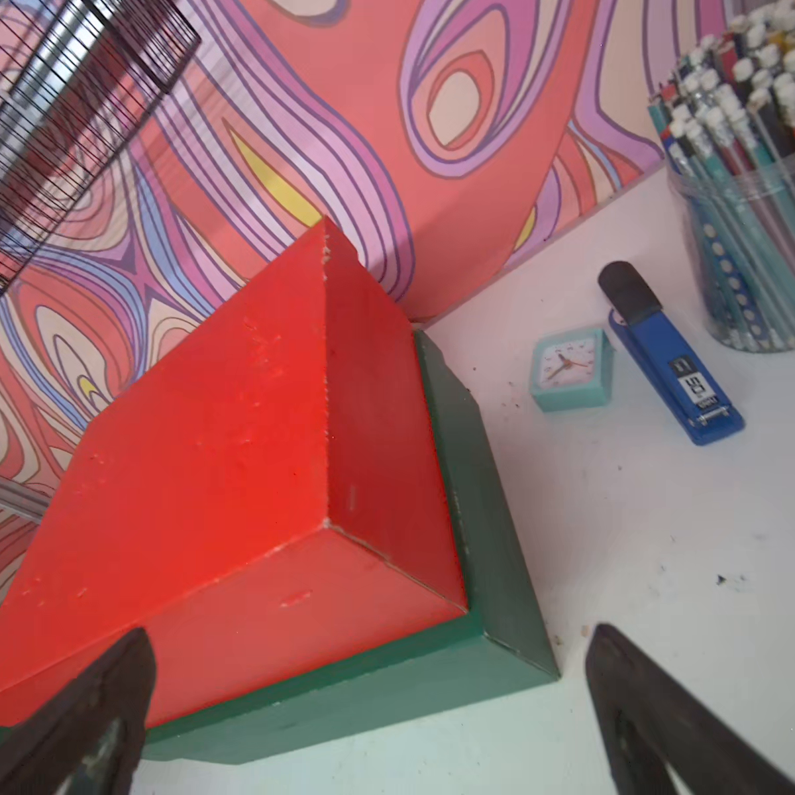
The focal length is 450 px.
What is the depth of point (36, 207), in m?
0.510
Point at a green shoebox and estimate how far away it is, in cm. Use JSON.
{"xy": [485, 655], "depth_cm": 24.8}
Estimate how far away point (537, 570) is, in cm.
35.0
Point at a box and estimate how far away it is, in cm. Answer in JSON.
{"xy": [246, 525], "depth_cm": 20.6}
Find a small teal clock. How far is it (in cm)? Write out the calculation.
Pixel: (574, 357)
Endpoints: (567, 332), (576, 407)
Size in the image = sqrt((576 - 567)**2 + (407 - 332)**2) = 76 px
Real size ~ 7.0 cm
Depth = focal length * real size / size in the image = 450 * 7.0 / 76 = 41.4 cm
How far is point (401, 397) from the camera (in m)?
0.298
